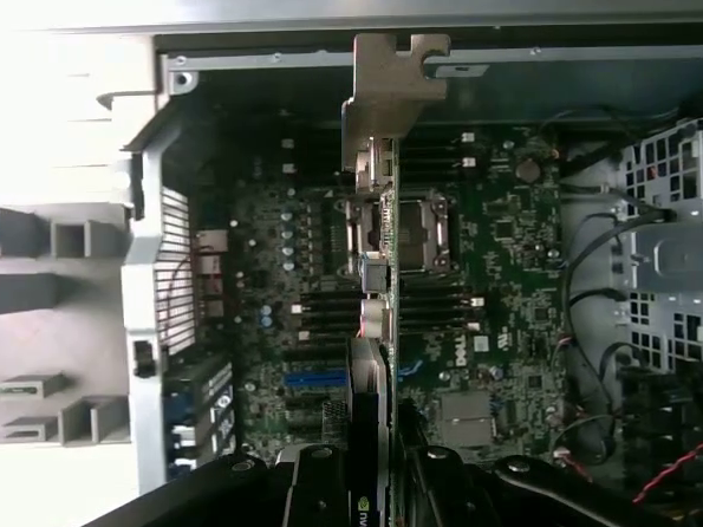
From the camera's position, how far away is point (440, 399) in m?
0.393

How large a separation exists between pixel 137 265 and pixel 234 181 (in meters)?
0.167

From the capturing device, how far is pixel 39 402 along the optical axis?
1.292 ft

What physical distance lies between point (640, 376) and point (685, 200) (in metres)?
0.134

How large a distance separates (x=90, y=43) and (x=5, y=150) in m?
0.233

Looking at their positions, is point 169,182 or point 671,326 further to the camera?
point 671,326

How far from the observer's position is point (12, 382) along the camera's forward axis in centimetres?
37.2

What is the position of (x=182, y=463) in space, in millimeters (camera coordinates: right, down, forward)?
(-102, 121, 275)

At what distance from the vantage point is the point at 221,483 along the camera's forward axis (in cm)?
9.0

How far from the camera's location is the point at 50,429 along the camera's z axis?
1.237ft

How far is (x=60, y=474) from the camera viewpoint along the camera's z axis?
39.7 cm

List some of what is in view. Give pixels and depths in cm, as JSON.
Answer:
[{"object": "gpu", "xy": [376, 377], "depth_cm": 13.6}, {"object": "CPU socket", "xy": [415, 235], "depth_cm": 39.2}]

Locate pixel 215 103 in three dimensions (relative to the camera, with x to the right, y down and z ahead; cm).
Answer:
(-9.1, -10.7, 31.4)

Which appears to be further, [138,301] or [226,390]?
[226,390]

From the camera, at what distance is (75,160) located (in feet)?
1.333

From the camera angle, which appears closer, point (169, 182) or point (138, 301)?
point (138, 301)

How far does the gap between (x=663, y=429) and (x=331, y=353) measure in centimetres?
25.2

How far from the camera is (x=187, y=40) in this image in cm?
24.2
